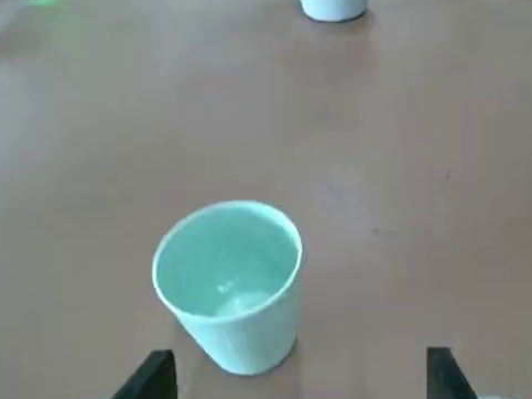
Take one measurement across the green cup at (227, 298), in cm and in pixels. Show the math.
True size ≈ 9.8 cm
Edges: (227, 202), (227, 370)
Apparent size = 370 − 202 = 168 px
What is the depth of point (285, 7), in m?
0.693
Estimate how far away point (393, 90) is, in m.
0.490
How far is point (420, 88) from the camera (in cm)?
49.2
